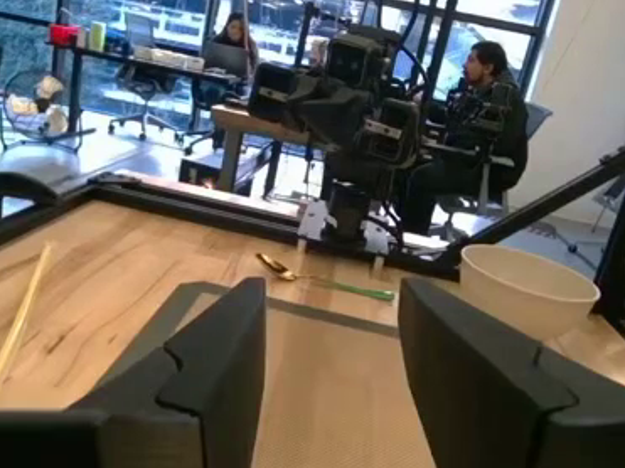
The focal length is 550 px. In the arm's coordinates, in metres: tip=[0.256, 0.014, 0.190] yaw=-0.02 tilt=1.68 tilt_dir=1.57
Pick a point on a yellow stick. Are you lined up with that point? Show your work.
Yellow stick: at (10, 345)
Spot straight below the gripper: below the picture
Error right in the picture ~ -0.202 m
Error up in the picture ~ 0.285 m
Picture right, in the arm's axes = (cos(yaw), sin(yaw)) = (cos(-0.02), sin(-0.02)) = (1.000, -0.020)
Picture up, in the arm's axes = (-sin(yaw), cos(yaw)) = (0.020, 1.000)
Move = error right * picture right + error up * picture up = -0.202 * (1.000, -0.020) + 0.285 * (0.020, 1.000) = (-0.196, 0.289) m
New position = tip + move = (0.256, 0.014) + (-0.196, 0.289) = (0.060, 0.303) m
Distance to move = sqrt((-0.196)**2 + 0.289**2) = 0.349 m
Lined up (within 0.02 m)? 0.349 >= 0.02, so no
